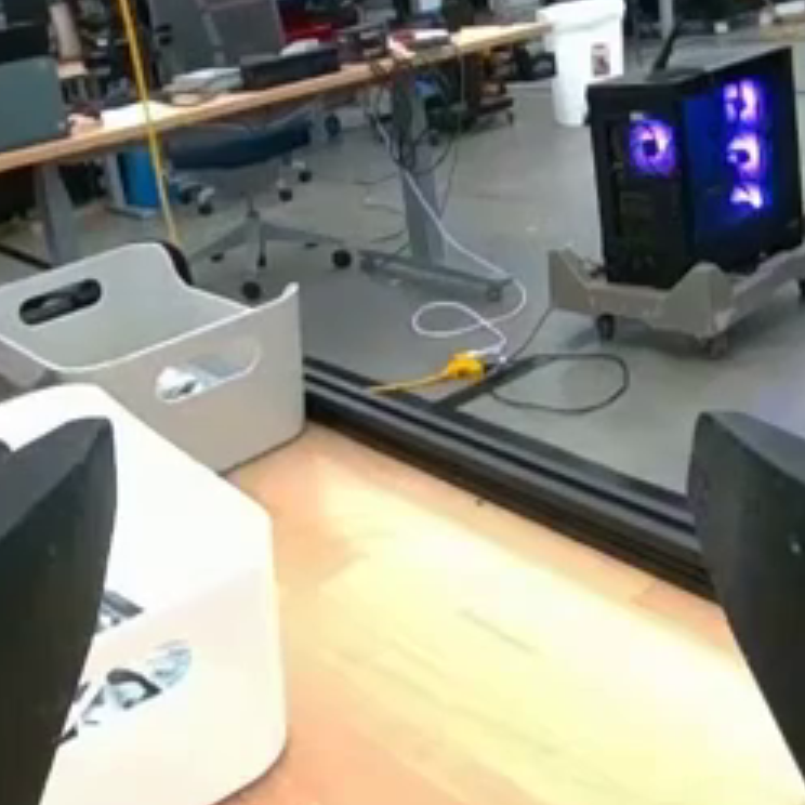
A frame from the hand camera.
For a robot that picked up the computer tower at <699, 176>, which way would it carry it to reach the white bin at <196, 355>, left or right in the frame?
left
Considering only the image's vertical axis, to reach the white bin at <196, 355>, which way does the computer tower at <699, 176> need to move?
down
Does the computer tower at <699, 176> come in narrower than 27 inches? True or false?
true
